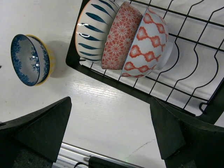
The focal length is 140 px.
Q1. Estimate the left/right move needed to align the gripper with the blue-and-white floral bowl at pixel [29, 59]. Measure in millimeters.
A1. left 222 mm

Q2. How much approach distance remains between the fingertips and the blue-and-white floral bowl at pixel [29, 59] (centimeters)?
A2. approx. 19.8 cm

